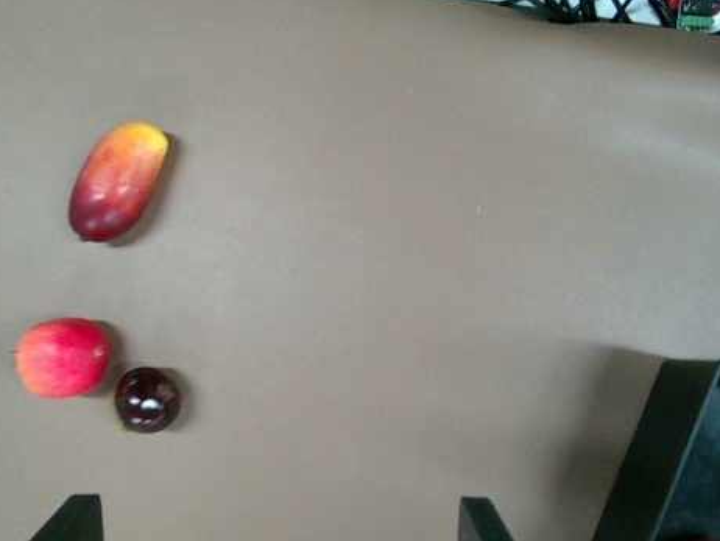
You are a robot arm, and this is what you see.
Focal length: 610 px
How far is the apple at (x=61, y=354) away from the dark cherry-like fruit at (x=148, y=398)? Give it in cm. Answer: 8.4
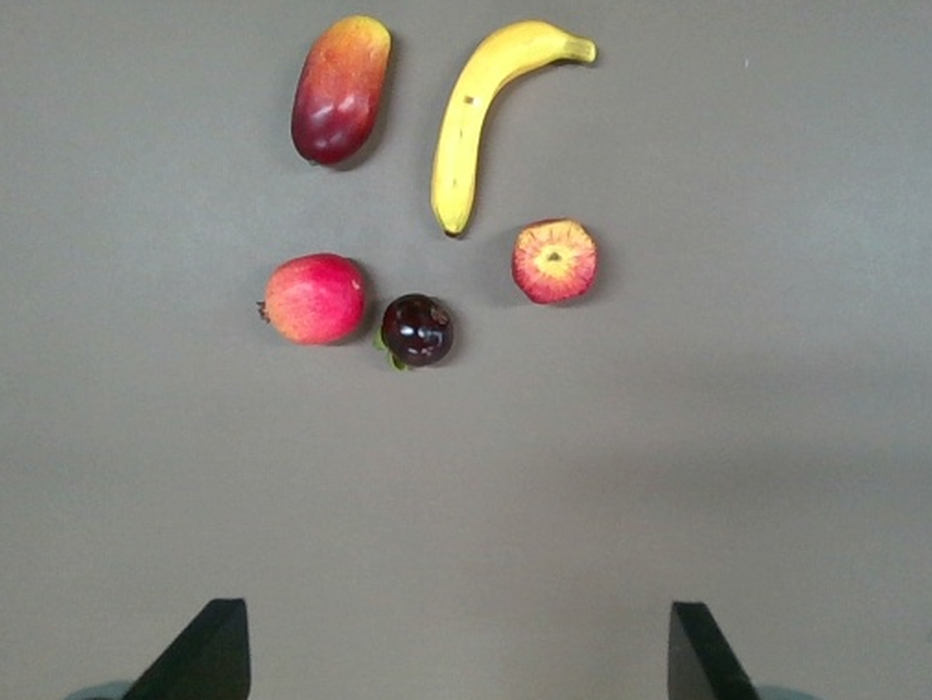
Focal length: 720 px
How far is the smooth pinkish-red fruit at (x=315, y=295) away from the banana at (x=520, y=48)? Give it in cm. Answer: 25.3
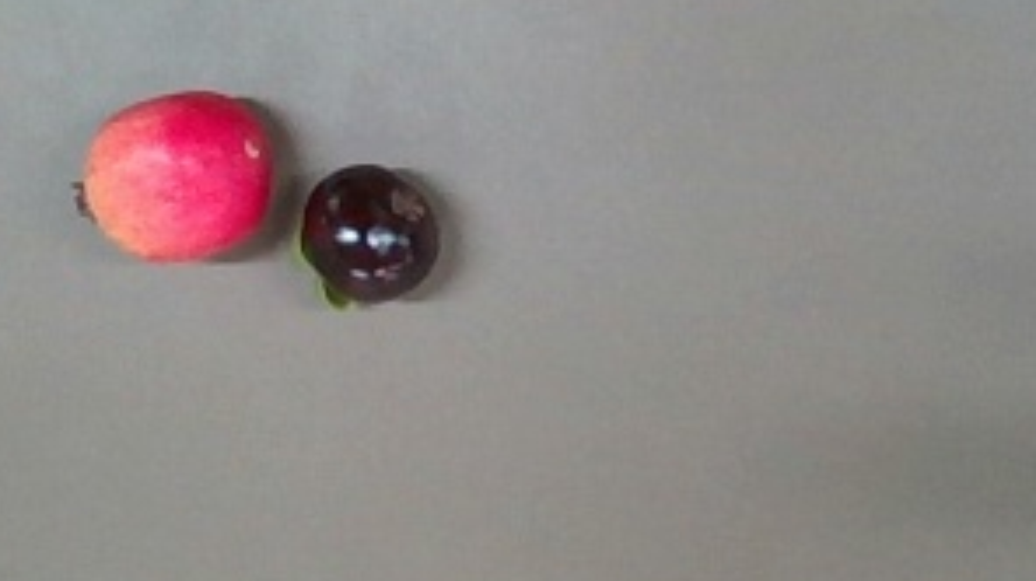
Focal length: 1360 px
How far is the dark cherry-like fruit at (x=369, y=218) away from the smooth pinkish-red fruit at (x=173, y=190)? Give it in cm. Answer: 8.2
